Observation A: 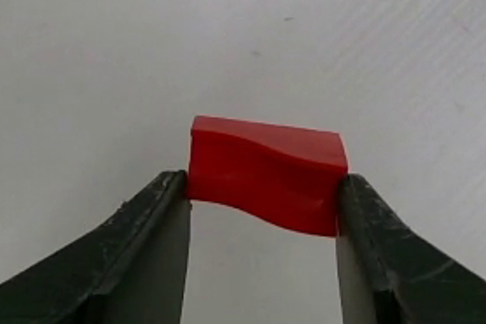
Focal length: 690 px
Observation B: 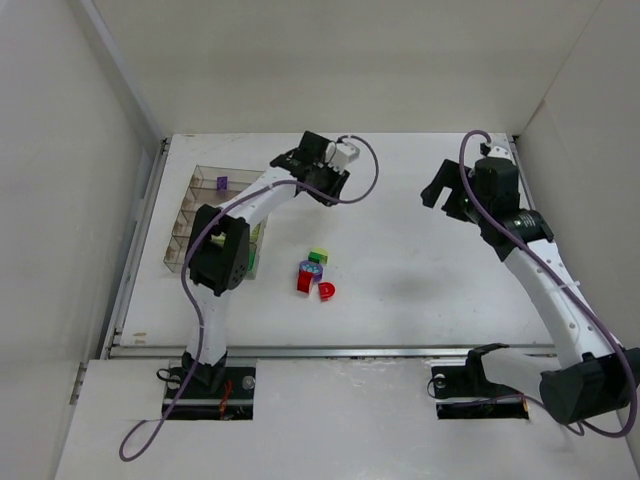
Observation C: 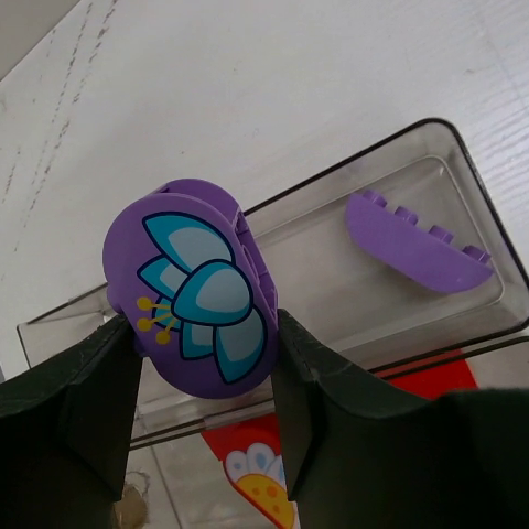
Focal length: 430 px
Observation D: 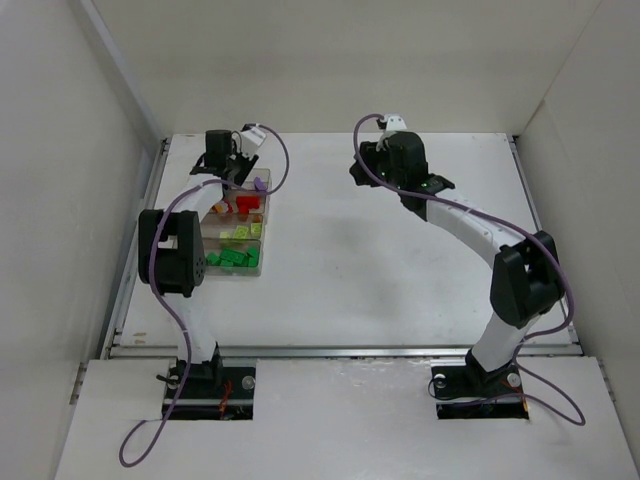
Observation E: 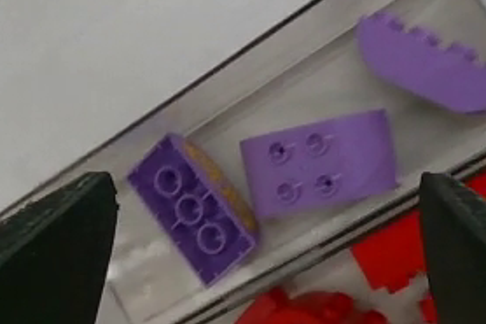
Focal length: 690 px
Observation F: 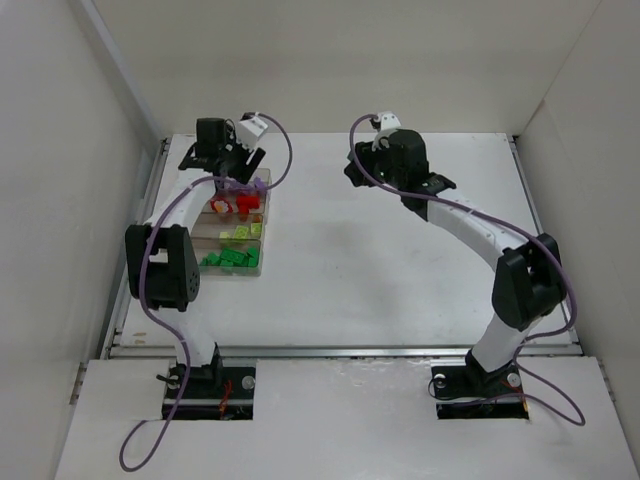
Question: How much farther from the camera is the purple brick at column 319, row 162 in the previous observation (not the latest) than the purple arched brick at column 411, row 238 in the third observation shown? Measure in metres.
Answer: 0.088 m

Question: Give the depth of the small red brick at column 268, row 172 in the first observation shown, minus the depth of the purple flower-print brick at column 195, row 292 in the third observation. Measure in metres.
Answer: 0.020 m

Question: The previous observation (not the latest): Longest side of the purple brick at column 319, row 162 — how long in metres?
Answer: 0.059 m

